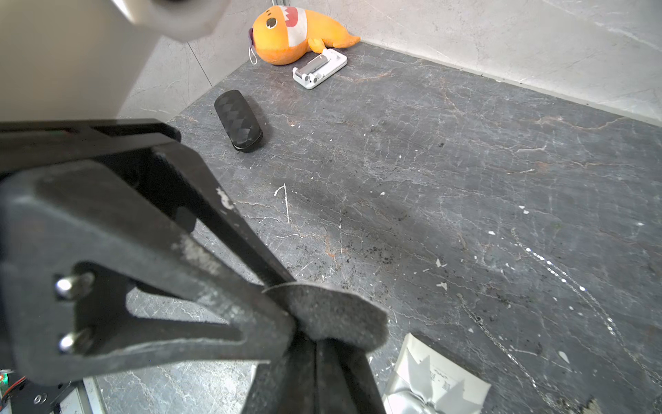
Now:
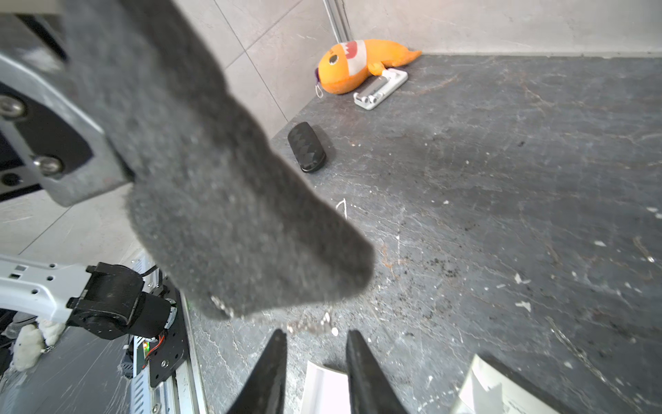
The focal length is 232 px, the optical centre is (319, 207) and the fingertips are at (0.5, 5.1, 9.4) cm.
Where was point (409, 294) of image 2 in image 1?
[351, 282]
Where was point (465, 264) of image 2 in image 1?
[398, 251]
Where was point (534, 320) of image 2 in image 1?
[449, 297]
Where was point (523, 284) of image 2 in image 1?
[442, 267]
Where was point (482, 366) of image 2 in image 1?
[415, 342]
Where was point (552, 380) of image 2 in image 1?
[461, 344]
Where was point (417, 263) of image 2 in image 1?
[358, 252]
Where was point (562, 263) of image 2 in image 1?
[468, 248]
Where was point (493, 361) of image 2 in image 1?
[420, 335]
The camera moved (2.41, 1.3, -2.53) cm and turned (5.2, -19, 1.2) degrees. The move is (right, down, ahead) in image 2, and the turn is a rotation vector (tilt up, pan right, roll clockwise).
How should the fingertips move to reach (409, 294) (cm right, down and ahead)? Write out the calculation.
Match in image 1: (351, 282)
Lens distortion: small
With the camera's turn undone = (351, 282) rotated by (-5.2, 19, -1.2) degrees = (442, 315)
Parallax in x = 442 - 409 = 33 px
Pixels from centre = 442 - 319 = 123 px
Depth = (focal length * move right - pixels from centre * move ahead) / parallax = (232 * 2.41 - 123 * (-2.53)) / 33 = (559.12 - (-311.19)) / 33 = 870.31 / 33 = 26.4 cm
Right of the camera: about 10.3 cm
Down from the camera: about 9.3 cm
Offset = (right, down, depth) - fingertips = (10.3, 9.3, 26.4) - (0.5, 5.1, 9.4) = (9.8, 4.2, 17.0) cm
Between the fingers? no
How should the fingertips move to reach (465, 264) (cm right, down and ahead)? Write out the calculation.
Match in image 1: (398, 251)
Lens distortion: small
With the camera's turn undone = (398, 251) rotated by (-5.2, 19, -1.2) degrees = (504, 282)
Parallax in x = 504 - 465 = 39 px
Pixels from centre = 504 - 319 = 185 px
Depth = (focal length * move right - pixels from centre * move ahead) / parallax = (232 * 2.41 - 185 * (-2.53)) / 39 = (559.12 - (-468.05)) / 39 = 1027.17 / 39 = 26.3 cm
Right of the camera: about 16.6 cm
Down from the camera: about 6.1 cm
Offset = (right, down, depth) - fingertips = (16.6, 6.1, 26.3) - (0.5, 5.1, 9.4) = (16.1, 1.0, 16.9) cm
Between the fingers? no
